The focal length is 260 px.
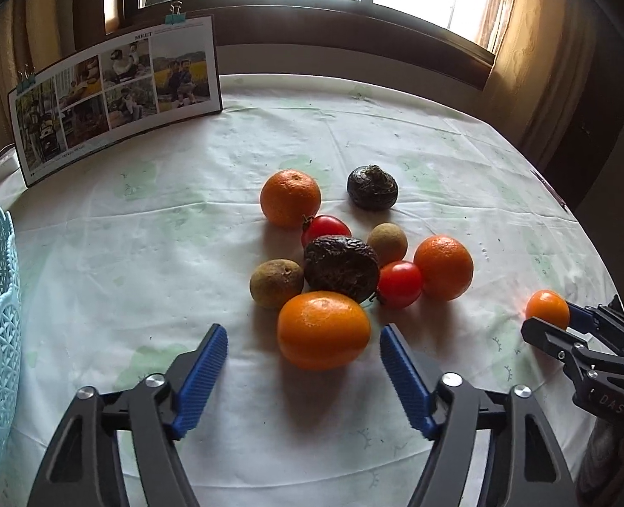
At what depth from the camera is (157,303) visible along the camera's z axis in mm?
125

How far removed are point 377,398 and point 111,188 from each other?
0.847 feet

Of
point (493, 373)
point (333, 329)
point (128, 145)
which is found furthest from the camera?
point (128, 145)

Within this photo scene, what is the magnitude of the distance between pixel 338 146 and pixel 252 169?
9.5 cm

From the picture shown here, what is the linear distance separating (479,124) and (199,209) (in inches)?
23.02

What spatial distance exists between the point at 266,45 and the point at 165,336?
0.685 m

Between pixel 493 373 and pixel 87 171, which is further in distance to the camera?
pixel 87 171

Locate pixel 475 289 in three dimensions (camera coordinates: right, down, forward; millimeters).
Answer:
(117, 25, 160)

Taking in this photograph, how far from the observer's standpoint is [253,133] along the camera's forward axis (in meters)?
0.250

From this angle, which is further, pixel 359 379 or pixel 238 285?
pixel 238 285

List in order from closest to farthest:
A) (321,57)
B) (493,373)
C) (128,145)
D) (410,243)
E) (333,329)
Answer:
(333,329) → (493,373) → (410,243) → (128,145) → (321,57)

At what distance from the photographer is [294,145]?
9.51 inches

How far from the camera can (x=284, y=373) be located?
0.372 ft

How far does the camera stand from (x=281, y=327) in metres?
0.104

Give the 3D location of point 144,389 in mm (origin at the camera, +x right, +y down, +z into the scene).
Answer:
(-52, 42, 61)

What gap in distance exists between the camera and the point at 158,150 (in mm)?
220

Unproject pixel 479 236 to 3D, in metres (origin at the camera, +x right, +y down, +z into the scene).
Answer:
(0.148, -0.016, 0.196)

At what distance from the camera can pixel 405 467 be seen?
89 millimetres

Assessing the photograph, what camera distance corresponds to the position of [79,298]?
11.5 centimetres

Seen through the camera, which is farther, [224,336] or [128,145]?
[128,145]

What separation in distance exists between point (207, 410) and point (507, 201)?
0.352m

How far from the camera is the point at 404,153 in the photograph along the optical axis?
0.266 m

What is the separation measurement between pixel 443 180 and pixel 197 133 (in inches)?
10.53
